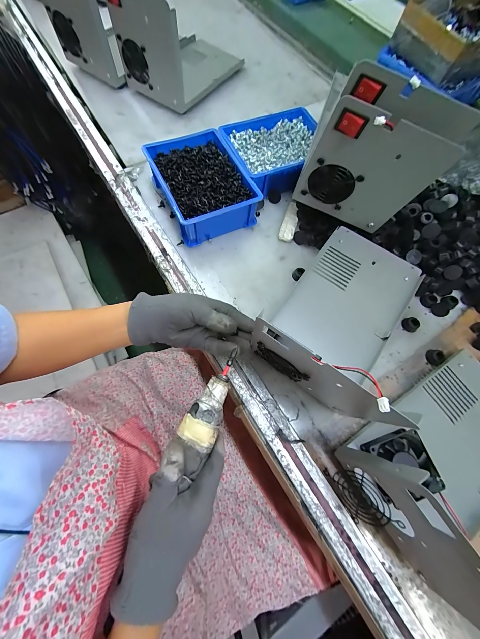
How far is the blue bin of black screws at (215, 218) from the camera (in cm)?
45.5
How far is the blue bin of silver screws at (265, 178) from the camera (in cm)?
50.3
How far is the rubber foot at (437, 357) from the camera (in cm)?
39.0
